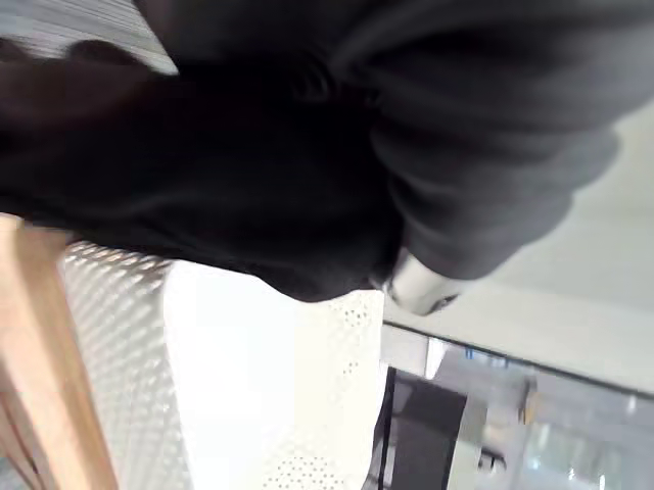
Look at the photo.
Depth to the spot at [304, 68], please. Measure in cm.
7.1
Say the depth of the spot at [135, 230]. Measure in cm.
11.6
Report the point-to-point distance between the spot at [304, 68] and the spot at [12, 253]. Measure in cm.
18.0
